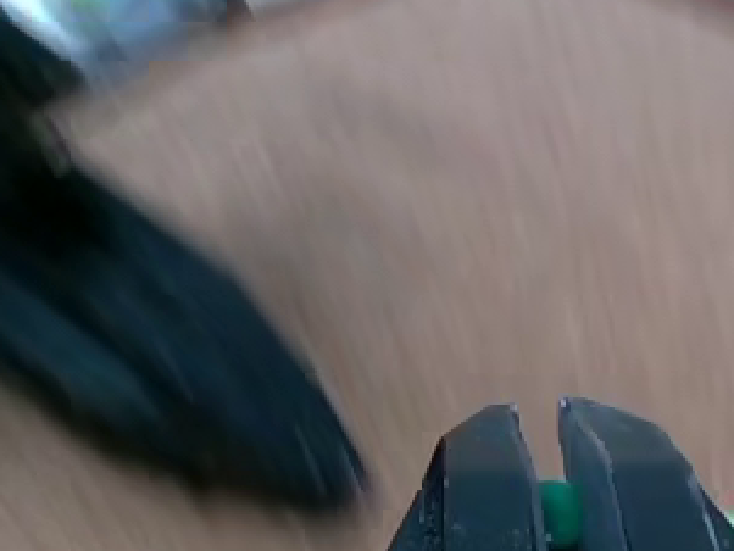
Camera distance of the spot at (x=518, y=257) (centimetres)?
20cm

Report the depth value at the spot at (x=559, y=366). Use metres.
0.18m

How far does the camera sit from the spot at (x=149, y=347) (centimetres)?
16cm

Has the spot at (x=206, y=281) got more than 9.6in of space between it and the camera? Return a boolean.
false

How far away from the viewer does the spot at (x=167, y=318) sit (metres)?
0.16m

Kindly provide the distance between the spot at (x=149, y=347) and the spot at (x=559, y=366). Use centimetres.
7cm

